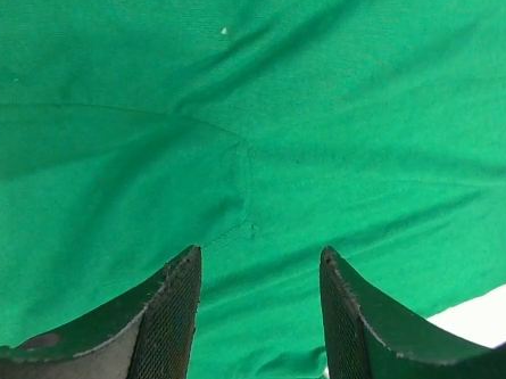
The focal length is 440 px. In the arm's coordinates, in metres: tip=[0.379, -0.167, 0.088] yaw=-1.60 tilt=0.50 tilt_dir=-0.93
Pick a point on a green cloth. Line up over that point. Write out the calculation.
Green cloth: pixel (405, 96)
Spot straight below the gripper: (199, 178)
Error right in the image ~ 0.110 m
Error up in the image ~ 0.025 m
Image right, in the arm's axes = (cos(yaw), sin(yaw)) = (cos(-1.60), sin(-1.60)) = (-0.029, -1.000)
Image up, in the arm's axes = (-sin(yaw), cos(yaw)) = (1.000, -0.029)
Move = error right * image right + error up * image up = 0.110 * (-0.029, -1.000) + 0.025 * (1.000, -0.029) = (0.022, -0.111) m
New position = tip + move = (0.379, -0.167) + (0.022, -0.111) = (0.401, -0.278) m
Distance to move = sqrt(0.022**2 + (-0.111)**2) = 0.113 m
Lined up to begin with (within 0.02 m)? 0.113 >= 0.02, so no
